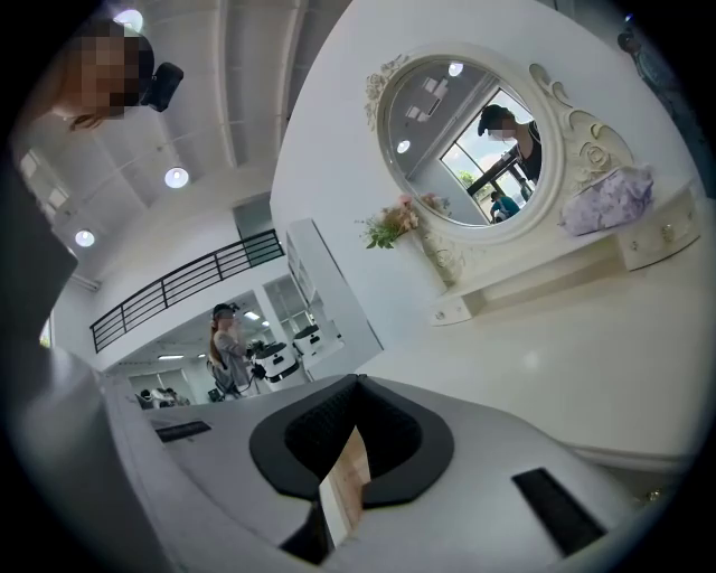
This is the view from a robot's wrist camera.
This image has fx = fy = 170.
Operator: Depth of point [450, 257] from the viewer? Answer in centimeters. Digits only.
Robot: 50.2
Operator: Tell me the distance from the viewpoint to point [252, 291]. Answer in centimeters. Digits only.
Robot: 311.1
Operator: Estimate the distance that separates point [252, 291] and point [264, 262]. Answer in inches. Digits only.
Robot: 27.3
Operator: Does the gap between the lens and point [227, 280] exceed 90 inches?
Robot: yes
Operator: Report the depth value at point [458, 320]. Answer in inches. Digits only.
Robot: 17.3
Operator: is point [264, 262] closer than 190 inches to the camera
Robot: yes
